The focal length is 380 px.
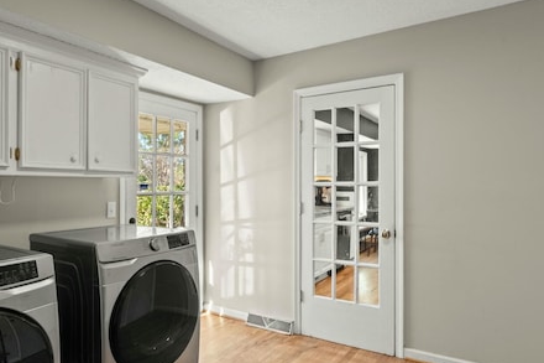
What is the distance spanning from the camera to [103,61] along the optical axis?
231 cm

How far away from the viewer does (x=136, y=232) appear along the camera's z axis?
87.8 inches

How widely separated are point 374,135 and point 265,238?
128 centimetres

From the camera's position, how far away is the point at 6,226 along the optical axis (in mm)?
2126

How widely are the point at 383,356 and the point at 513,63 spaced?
7.04 feet

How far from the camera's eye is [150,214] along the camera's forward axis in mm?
3221

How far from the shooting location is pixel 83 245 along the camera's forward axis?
1834mm

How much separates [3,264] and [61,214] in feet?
3.38

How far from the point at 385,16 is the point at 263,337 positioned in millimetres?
2582

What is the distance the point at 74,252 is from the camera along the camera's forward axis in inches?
73.9

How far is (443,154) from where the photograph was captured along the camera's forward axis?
2.65 m

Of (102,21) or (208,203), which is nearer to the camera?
(102,21)

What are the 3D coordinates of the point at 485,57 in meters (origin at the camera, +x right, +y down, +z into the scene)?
(1.38, -0.79, 2.54)

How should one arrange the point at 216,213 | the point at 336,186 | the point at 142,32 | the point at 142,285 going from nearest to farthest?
the point at 142,285 → the point at 142,32 → the point at 336,186 → the point at 216,213

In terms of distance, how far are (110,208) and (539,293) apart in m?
2.88

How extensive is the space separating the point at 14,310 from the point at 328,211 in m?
2.24

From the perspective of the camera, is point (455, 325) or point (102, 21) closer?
point (102, 21)

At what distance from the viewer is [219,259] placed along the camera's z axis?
3710 millimetres

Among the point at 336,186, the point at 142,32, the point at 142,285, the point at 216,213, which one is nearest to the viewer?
the point at 142,285

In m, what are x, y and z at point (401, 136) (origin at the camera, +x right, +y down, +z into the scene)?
(0.93, -0.31, 2.78)

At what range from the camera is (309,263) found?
3.18 m

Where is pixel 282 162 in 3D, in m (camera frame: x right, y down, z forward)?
(0.09, -0.15, 3.32)

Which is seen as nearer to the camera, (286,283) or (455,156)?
(455,156)
